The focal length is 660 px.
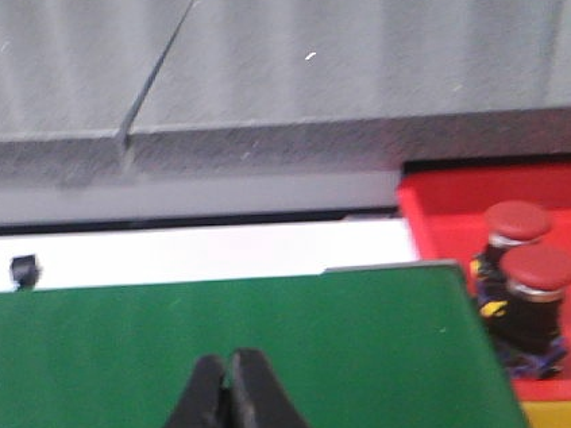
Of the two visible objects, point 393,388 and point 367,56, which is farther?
point 367,56

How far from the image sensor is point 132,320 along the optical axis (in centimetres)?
35.4

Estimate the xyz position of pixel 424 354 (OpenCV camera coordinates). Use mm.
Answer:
(66, 68, 327)

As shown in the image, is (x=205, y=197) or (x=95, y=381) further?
(x=205, y=197)

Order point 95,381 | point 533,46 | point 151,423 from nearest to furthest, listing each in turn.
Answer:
point 151,423
point 95,381
point 533,46

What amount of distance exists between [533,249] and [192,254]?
0.260 meters

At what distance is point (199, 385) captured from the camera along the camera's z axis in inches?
3.85

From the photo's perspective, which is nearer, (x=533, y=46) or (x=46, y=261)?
(x=46, y=261)

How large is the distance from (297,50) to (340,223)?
20.7cm

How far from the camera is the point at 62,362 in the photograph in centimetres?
32.8

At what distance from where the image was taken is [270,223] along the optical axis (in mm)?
574

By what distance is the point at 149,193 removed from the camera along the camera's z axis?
559 millimetres

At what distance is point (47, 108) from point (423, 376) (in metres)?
0.405

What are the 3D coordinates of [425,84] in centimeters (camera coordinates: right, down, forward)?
(11.6, -10.8, 57.1)

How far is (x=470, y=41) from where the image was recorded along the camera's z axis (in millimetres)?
671

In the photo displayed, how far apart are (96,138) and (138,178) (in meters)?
0.051

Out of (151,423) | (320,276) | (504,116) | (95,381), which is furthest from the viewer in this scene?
(504,116)

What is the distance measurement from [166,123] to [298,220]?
0.466ft

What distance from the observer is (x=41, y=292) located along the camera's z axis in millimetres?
378

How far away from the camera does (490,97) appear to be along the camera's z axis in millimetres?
537

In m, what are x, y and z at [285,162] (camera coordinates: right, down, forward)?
(0.000, -0.041, 0.536)

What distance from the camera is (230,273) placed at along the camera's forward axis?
51.1 centimetres

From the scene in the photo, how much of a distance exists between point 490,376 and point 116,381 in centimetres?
17.5
